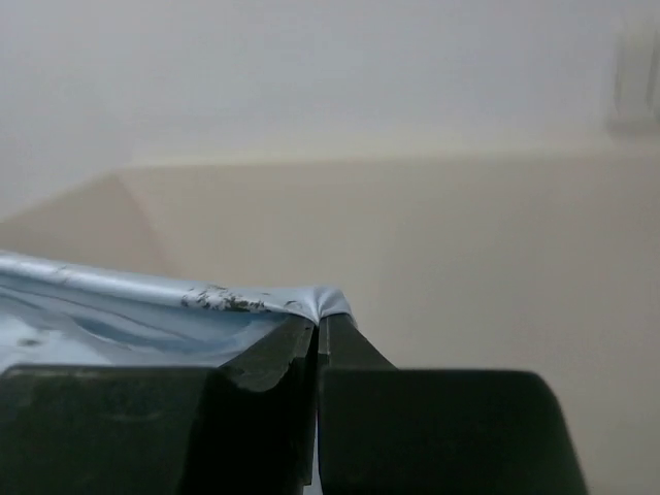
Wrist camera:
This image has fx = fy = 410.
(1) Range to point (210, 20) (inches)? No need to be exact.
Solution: 18 inches
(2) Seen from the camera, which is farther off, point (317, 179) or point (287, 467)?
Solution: Point (317, 179)
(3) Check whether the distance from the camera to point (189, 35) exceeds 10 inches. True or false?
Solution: True
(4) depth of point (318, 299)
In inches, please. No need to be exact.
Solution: 5 inches
